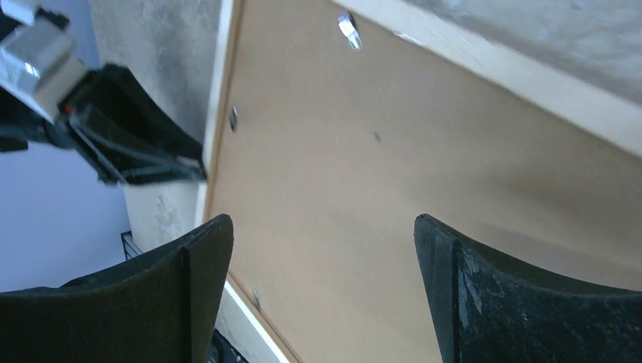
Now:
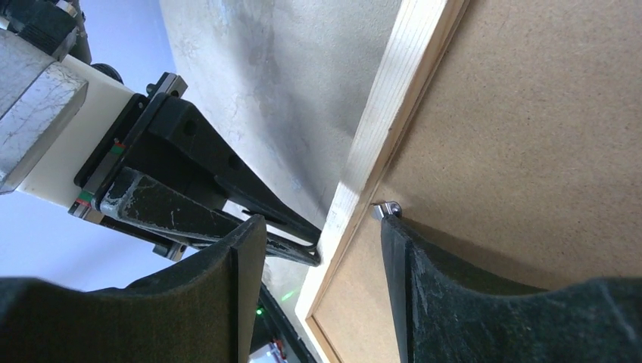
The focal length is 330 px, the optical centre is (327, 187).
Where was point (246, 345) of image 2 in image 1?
on the gripper
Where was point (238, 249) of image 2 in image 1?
on the gripper
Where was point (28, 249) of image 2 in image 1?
out of view
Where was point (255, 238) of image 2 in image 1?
on the gripper
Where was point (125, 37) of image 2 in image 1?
hidden
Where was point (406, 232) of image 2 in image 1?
on the gripper
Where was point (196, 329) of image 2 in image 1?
on the gripper
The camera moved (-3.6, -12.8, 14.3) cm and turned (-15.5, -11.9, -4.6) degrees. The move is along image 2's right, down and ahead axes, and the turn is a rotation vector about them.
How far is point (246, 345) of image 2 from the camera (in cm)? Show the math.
Same point in image 1: it moves with the camera, so can't triangulate
Estimated depth: about 11.2 cm
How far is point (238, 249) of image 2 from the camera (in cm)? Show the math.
Same point in image 1: it moves with the camera, so can't triangulate
Estimated depth: about 10.0 cm
